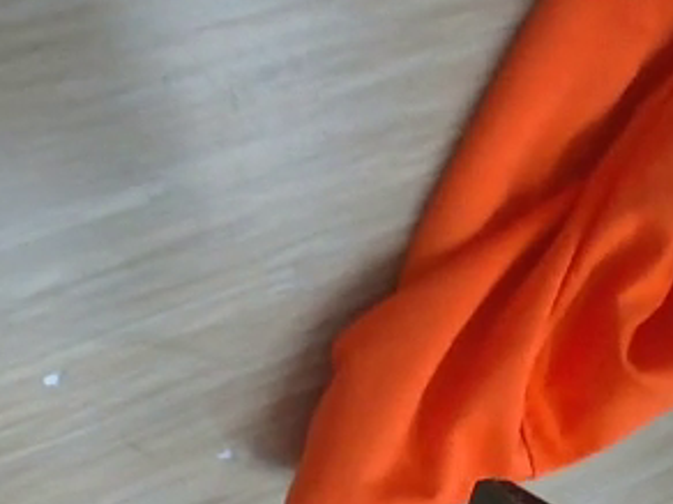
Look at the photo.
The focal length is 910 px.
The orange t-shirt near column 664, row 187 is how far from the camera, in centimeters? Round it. 25cm
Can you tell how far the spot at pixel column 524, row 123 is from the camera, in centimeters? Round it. 25cm
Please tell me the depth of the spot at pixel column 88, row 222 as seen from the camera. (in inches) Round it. 8in
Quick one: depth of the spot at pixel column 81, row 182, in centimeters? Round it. 20cm
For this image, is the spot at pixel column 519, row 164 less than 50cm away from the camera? Yep
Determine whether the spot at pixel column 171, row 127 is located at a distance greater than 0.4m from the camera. Nope
